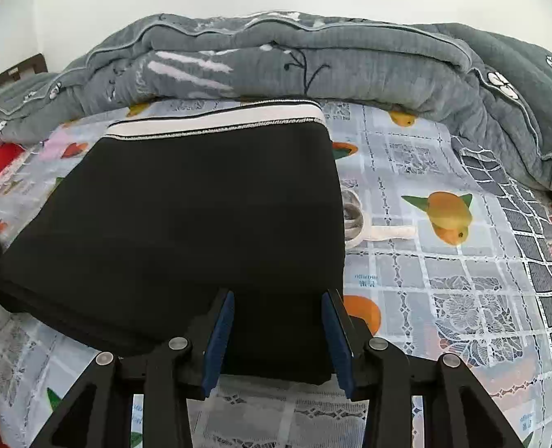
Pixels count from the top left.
distance from camera to point [366, 219] = 0.202 m.
estimated 3D distance, point [350, 108] to point [366, 219] = 0.252 m.
camera range gap point [370, 206] over point [144, 378] = 0.161 m.
point [350, 108] depth from viewpoint = 0.368 m.
